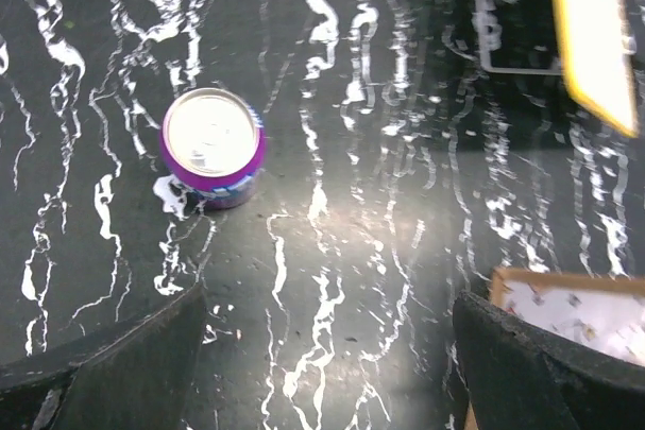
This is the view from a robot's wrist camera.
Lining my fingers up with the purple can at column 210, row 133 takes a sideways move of 0.071 metres left.
